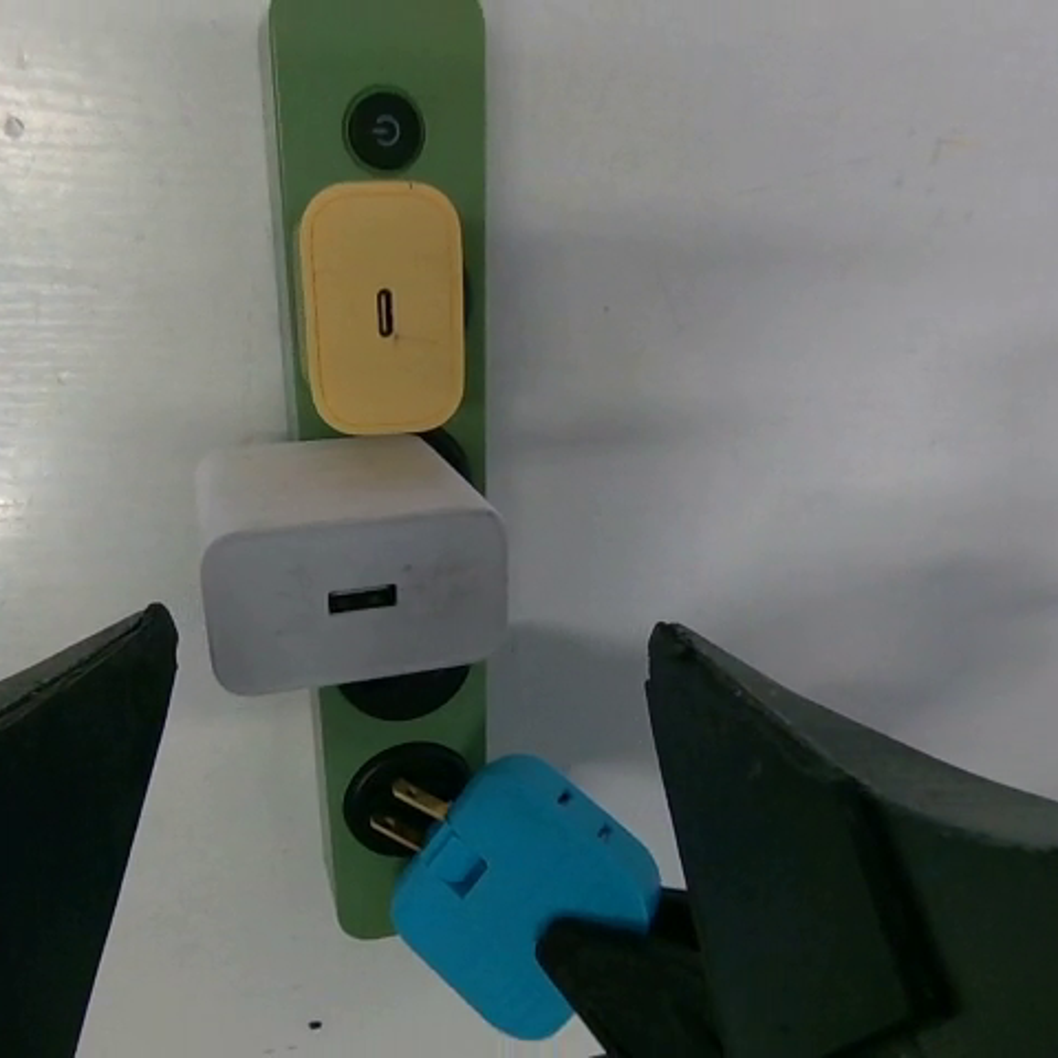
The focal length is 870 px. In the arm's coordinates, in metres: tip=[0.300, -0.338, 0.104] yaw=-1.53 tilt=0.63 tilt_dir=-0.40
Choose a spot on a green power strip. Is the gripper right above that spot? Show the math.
Green power strip: pixel (375, 82)
Going straight down, the gripper lands at: (401, 623)
Offset right in the picture: about 0.009 m, after correcting for the viewing angle (in raw pixels, the point is left of the landing spot)
Offset up in the picture: about 0.097 m
Picture right, in the arm's axes = (cos(yaw), sin(yaw)) = (cos(-1.53), sin(-1.53)) = (0.041, -0.999)
Picture up, in the arm's axes = (-sin(yaw), cos(yaw)) = (0.999, 0.041)
Move = offset right * picture right + offset up * picture up = 0.009 * (0.041, -0.999) + 0.097 * (0.999, 0.041) = (0.097, -0.005) m
Target = tip + move = (0.300, -0.338) + (0.097, -0.005) = (0.397, -0.343) m
Distance to move = sqrt(0.097^2 + (-0.005)^2) = 0.097 m
Lined up (within 0.02 m)? 0.097 >= 0.02, so no
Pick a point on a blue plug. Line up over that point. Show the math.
Blue plug: pixel (523, 854)
Going straight down, the gripper lands at: (401, 623)
Offset right in the picture: about 0.038 m
Offset up in the picture: about -0.080 m
Picture right, in the arm's axes = (cos(yaw), sin(yaw)) = (cos(-1.53), sin(-1.53)) = (0.041, -0.999)
Picture up, in the arm's axes = (-sin(yaw), cos(yaw)) = (0.999, 0.041)
Move = offset right * picture right + offset up * picture up = 0.038 * (0.041, -0.999) + (-0.080) * (0.999, 0.041) = (-0.078, -0.041) m
Target = tip + move = (0.300, -0.338) + (-0.078, -0.041) = (0.222, -0.379) m
Distance to move = sqrt((-0.078)^2 + (-0.041)^2) = 0.088 m
Already lined up (within 0.02 m)? 0.088 >= 0.02, so no
